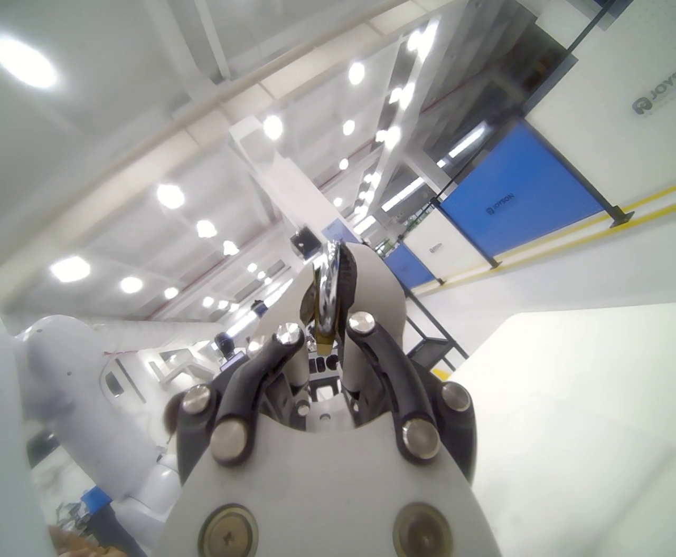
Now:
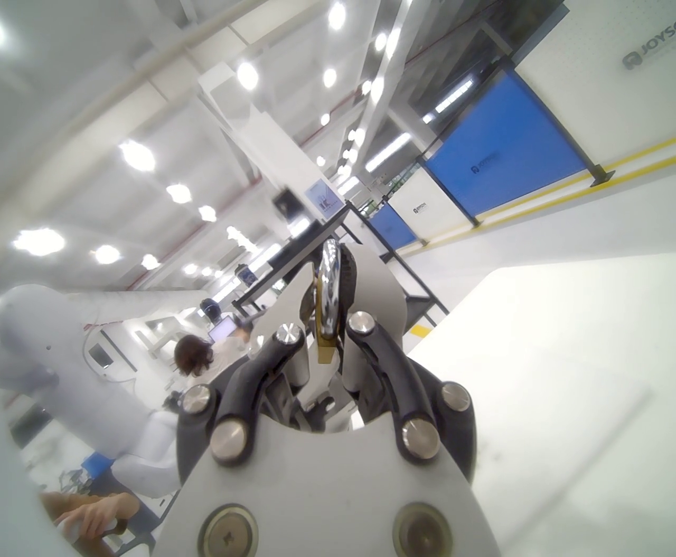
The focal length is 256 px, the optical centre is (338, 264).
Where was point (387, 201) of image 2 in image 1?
[403, 241]
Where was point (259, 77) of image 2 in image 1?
[284, 128]
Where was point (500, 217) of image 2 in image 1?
[519, 257]
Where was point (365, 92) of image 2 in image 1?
[381, 139]
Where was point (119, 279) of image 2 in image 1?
[139, 308]
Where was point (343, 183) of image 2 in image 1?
[359, 222]
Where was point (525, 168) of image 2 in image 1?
[542, 209]
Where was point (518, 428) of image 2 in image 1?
[540, 490]
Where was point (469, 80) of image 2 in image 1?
[481, 127]
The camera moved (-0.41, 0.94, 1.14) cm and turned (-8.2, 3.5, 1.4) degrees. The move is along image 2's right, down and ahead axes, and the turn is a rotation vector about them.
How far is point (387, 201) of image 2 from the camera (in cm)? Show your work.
In image 1: (403, 241)
Lens distortion: small
Corrected for the turn = (403, 241) rotated by (8.2, -3.5, -1.4) degrees = (387, 202)
Disparity in y = 202 - 201 = 1 px, too small to triangulate
Depth by eye: about 389.9 cm
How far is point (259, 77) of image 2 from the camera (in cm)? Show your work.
In image 1: (284, 128)
Lens distortion: small
Corrected for the turn = (284, 128) rotated by (8.2, -3.5, -1.4) degrees = (257, 76)
Disparity in x = 257 - 259 = -2 px, too small to triangulate
Depth by eye: about 296.8 cm
